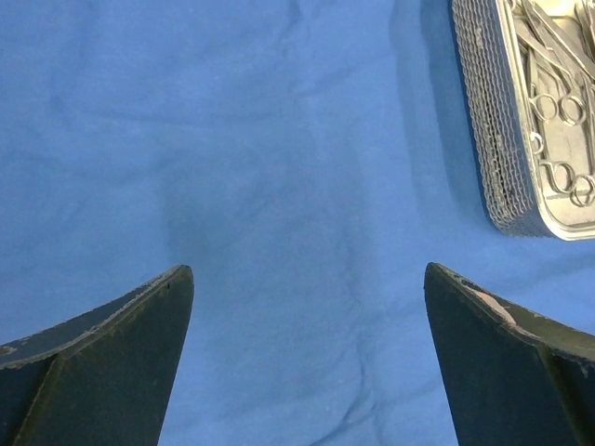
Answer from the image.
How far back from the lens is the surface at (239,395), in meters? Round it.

0.29 meters

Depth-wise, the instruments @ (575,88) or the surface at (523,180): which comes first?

the surface at (523,180)

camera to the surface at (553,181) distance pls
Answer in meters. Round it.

0.34 meters

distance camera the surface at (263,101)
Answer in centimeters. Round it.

32 centimeters

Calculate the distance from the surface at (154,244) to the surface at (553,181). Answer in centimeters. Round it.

34 centimeters

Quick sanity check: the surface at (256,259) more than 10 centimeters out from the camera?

yes

